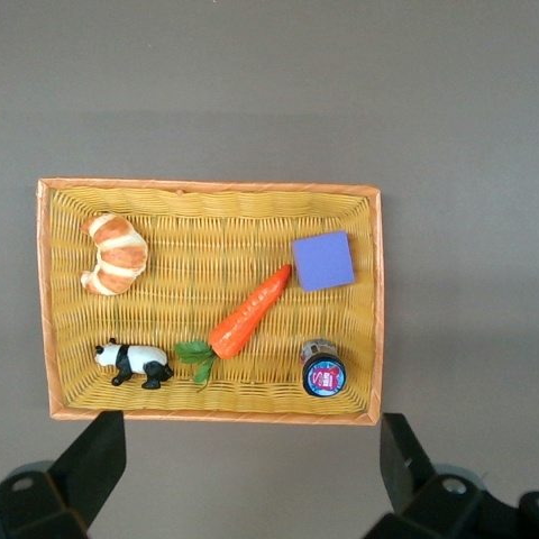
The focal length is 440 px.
Determine the axial distance between the fingertips and the toy panda. Answer in meters. Digits only. -> 0.366
Along the gripper's pointing direction, would the yellow tray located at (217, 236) lie beyond a 0.6 metres advance? -> no
I'm teleoperating. How do I nudge the gripper in its own frame to get to the croissant? Answer in meters. Digits only. Use signs: + is right and down and forward. -> [-0.173, -0.058, 0.349]
Robot, how far forward along the tool axis is the purple block from your fingertips? Answer in meters. Digits only. -> 0.341
how much further does the gripper need to advance to be level with the small jar
Answer in meters. Digits only. -> 0.317
How far does the arm still need to advance before the fingertips are even with the carrot? Answer in meters. Digits only. -> 0.363
